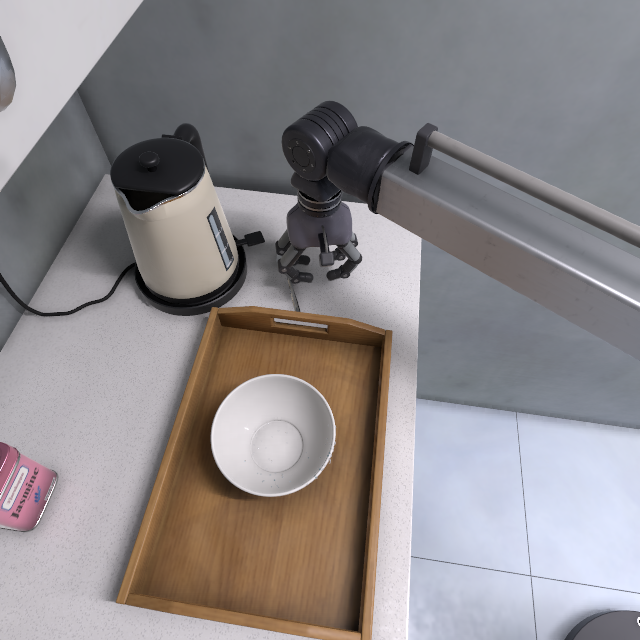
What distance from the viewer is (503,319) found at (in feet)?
3.822

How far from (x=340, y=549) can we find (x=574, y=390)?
1167 millimetres

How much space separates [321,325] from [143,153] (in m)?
0.344

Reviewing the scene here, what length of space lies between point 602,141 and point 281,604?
2.643ft

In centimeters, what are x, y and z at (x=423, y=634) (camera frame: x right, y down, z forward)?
(28.4, 86.4, 126.1)

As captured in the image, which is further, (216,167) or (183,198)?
(216,167)

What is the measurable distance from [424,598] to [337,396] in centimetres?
98.9

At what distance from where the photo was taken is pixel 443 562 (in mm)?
1356

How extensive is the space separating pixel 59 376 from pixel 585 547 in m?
1.507

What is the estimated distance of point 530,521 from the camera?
142.1cm

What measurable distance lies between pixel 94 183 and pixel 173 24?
0.340 meters

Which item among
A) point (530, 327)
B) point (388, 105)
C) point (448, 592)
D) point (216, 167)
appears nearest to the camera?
point (388, 105)

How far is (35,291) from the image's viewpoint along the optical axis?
748 millimetres

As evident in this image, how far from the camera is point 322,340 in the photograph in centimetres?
69.6

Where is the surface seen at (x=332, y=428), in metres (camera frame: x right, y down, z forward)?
(0.015, 0.131, 0.554)

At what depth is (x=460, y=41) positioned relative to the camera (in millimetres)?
635

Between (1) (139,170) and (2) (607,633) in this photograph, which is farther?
(2) (607,633)

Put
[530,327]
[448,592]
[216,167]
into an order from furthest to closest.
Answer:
[448,592]
[530,327]
[216,167]

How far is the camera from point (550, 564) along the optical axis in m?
1.358

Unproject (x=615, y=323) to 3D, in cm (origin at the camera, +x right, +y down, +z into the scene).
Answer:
(26.6, 0.3, 41.2)

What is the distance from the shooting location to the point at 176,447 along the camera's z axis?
57.7 cm

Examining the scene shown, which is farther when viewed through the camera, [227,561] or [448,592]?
[448,592]

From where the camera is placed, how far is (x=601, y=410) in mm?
1511
